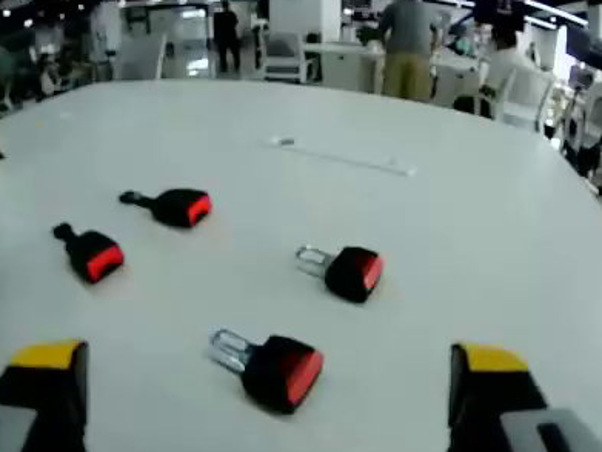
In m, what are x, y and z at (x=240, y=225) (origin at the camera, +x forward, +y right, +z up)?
(0.392, -0.073, 0.001)

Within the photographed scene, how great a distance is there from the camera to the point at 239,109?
838 mm

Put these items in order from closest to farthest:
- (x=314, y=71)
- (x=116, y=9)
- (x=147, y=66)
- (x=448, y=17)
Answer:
1. (x=147, y=66)
2. (x=314, y=71)
3. (x=448, y=17)
4. (x=116, y=9)

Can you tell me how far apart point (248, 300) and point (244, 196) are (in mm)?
194

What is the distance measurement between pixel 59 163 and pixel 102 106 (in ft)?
1.785

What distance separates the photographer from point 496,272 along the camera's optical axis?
1.104 ft

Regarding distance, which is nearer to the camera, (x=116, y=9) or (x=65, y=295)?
(x=65, y=295)

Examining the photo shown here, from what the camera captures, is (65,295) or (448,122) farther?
(448,122)

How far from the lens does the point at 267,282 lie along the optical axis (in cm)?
31.6

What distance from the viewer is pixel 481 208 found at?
0.455 m

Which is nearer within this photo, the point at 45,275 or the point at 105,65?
the point at 45,275

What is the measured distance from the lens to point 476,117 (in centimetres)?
95.2

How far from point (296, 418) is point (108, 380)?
149 millimetres

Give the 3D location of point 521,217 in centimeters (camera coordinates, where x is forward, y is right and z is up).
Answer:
(44.1, 36.2, 0.7)

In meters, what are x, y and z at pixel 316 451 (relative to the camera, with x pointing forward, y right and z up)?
(0.182, 0.017, -0.153)

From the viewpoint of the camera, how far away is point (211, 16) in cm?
519.0

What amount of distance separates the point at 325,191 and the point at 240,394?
321mm

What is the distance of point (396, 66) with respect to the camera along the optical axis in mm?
2495

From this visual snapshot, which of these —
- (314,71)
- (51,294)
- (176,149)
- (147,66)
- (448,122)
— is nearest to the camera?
(51,294)

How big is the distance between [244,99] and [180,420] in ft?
3.083

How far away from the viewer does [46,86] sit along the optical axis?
11.418 feet

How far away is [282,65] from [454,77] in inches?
68.34

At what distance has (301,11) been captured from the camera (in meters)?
4.500
